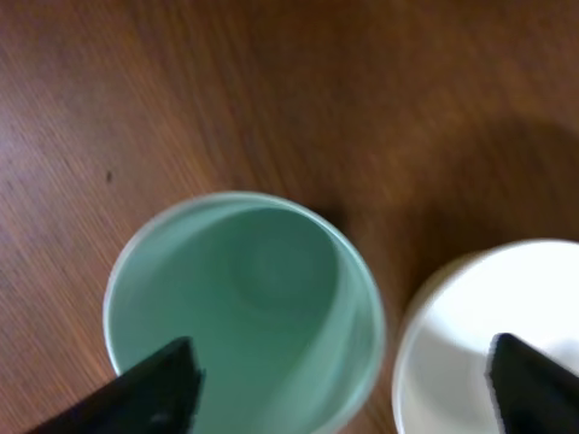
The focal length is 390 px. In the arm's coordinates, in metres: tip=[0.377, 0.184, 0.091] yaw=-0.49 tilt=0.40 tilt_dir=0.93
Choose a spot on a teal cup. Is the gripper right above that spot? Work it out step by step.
Teal cup: pixel (241, 276)
Going straight down, the gripper lands at: (334, 275)
Gap right in the image ≈ -0.044 m
Gap up in the image ≈ -0.001 m
Image right, in the arm's axes = (cos(yaw), sin(yaw)) = (cos(-0.49), sin(-0.49)) = (0.882, -0.471)
Image up, in the arm's axes = (-sin(yaw), cos(yaw)) = (0.471, 0.882)
Move = gap right * image right + gap up * image up = -0.044 * (0.882, -0.471) + (-0.001) * (0.471, 0.882) = (-0.039, 0.020) m
Target = tip + move = (0.377, 0.184) + (-0.039, 0.020) = (0.338, 0.204) m
Length of the move = sqrt((-0.039)^2 + 0.020^2) = 0.044 m
Lined up (within 0.02 m)? 0.044 >= 0.02, so no
